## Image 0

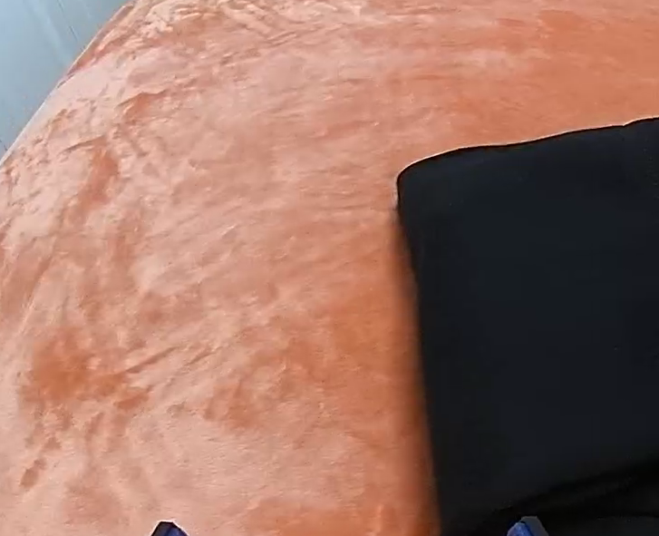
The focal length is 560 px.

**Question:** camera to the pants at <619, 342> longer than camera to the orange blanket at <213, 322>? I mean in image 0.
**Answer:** no

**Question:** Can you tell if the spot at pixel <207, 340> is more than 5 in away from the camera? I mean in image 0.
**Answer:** yes

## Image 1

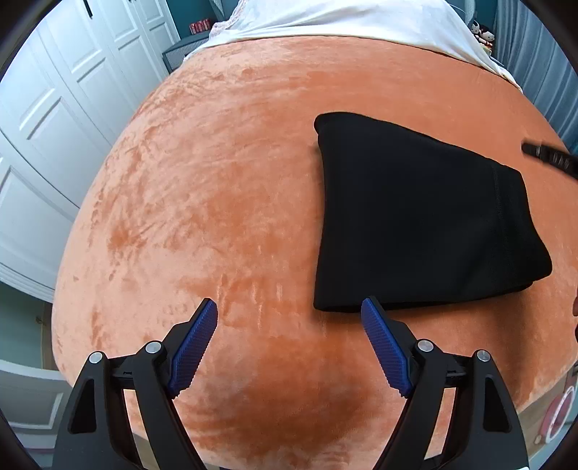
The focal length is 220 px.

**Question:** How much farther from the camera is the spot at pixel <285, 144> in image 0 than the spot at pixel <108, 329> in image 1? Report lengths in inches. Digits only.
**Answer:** 7.3

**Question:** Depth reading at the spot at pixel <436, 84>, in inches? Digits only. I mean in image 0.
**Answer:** 16.3

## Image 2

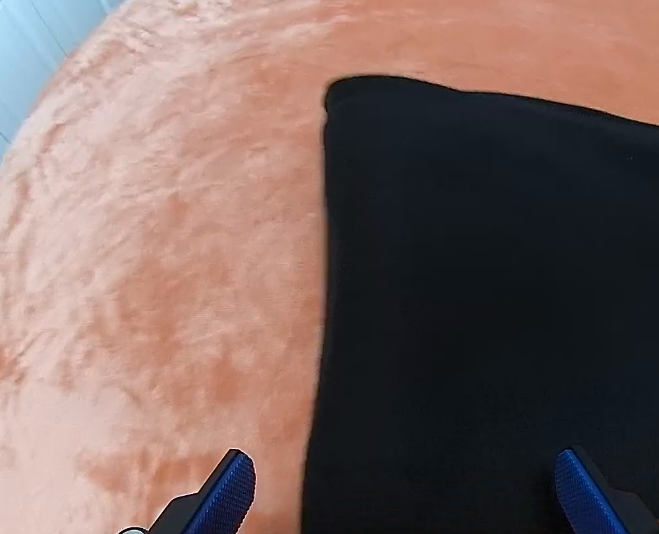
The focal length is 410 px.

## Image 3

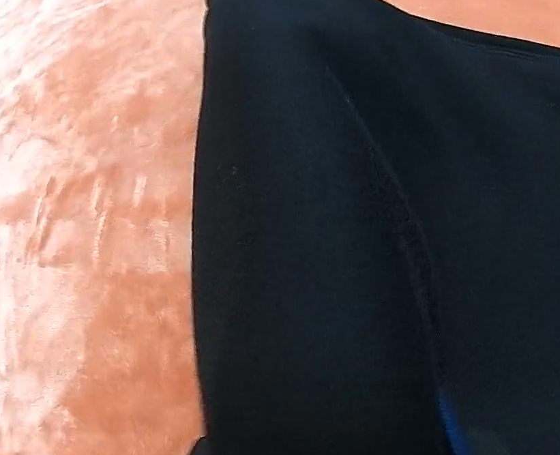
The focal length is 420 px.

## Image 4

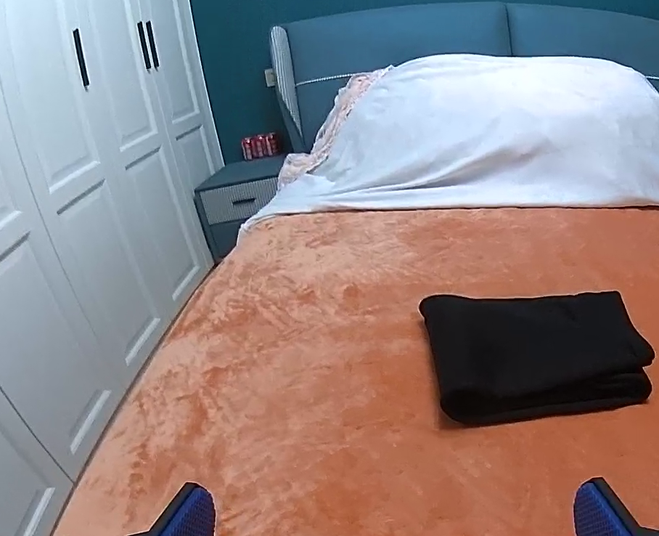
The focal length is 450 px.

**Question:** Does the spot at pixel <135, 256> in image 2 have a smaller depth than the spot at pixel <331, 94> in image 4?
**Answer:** yes

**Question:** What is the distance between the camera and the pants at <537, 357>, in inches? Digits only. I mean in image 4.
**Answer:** 20.3

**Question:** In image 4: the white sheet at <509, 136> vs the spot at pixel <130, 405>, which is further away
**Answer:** white sheet at <509, 136>

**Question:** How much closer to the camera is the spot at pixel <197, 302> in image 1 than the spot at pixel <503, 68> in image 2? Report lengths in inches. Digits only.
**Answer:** 2.3

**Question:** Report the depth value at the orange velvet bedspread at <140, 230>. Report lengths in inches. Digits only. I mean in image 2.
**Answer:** 10.3

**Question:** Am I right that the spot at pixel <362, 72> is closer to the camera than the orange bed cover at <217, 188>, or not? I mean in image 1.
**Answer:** no

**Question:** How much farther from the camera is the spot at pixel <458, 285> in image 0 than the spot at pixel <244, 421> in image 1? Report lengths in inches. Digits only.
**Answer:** 3.6

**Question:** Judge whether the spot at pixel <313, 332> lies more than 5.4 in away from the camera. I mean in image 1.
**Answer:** yes

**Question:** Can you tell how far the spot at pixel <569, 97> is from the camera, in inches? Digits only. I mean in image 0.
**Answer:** 15.3

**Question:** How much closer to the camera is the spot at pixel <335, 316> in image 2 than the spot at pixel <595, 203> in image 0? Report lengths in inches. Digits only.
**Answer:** 2.5

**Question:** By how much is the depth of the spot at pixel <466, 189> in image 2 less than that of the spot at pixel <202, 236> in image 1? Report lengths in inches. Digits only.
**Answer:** 2.3

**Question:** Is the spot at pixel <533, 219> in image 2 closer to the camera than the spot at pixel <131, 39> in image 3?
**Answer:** yes

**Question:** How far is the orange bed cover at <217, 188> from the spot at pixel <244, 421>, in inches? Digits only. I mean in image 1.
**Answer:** 10.8

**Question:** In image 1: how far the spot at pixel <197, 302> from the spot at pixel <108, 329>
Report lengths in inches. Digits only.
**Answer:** 5.9

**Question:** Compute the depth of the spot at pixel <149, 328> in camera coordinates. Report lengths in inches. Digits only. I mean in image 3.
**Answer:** 6.5

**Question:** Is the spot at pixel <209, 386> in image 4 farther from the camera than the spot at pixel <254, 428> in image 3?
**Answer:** yes

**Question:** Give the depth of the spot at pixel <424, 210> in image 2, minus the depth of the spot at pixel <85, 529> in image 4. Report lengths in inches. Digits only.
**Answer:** -10.0

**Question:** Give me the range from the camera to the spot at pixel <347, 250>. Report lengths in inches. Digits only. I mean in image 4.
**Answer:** 39.3

